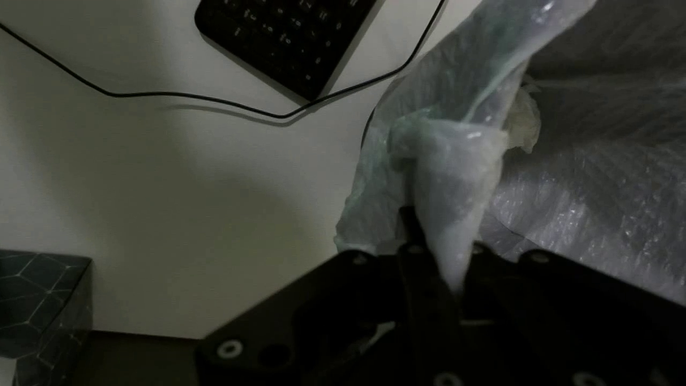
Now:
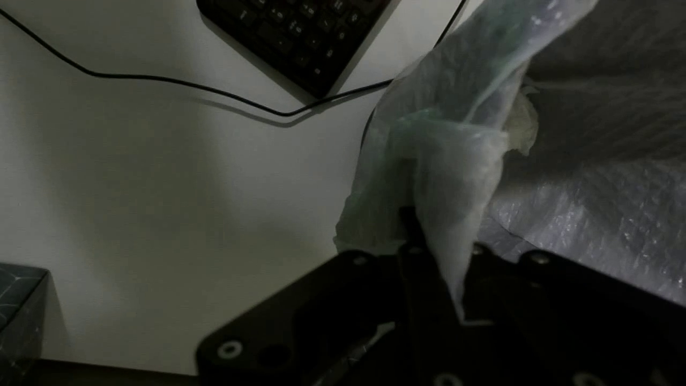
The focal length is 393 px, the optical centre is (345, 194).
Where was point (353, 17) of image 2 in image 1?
[338, 25]
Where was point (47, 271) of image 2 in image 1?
[90, 259]
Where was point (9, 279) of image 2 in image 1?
[61, 267]
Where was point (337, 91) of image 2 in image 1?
[328, 92]
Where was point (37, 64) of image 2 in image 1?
[64, 86]
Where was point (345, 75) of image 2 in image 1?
[334, 78]
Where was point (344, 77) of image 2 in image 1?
[333, 80]
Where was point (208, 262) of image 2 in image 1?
[224, 247]
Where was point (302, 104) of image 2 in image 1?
[297, 105]
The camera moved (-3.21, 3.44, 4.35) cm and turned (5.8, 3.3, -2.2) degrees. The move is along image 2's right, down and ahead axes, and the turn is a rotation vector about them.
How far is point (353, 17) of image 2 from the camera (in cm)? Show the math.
In image 1: (338, 25)
Lens distortion: small
With the camera's turn undone = (338, 25) rotated by (-5.8, -3.3, 2.2) degrees = (322, 69)
Disparity in y = 69 - 17 = 52 px
Pixels from centre = 69 - 194 = -125 px
Depth = (focal length · move down - pixels from centre · move ahead) / disparity = (393 · 3.44 - (-125) · 4.35) / 52 = (1351.92 - (-543.75)) / 52 = 1895.67 / 52 = 36.5 cm
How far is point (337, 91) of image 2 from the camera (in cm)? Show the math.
In image 1: (328, 92)
Lens distortion: small
With the camera's turn undone = (328, 92) rotated by (-5.8, -3.3, 2.2) degrees = (309, 132)
Disparity in y = 132 - 91 = 41 px
Pixels from centre = 132 - 194 = -62 px
Depth = (focal length · move down - pixels from centre · move ahead) / disparity = (393 · 3.44 - (-62) · 4.35) / 41 = (1351.92 - (-269.7)) / 41 = 1621.62 / 41 = 39.6 cm
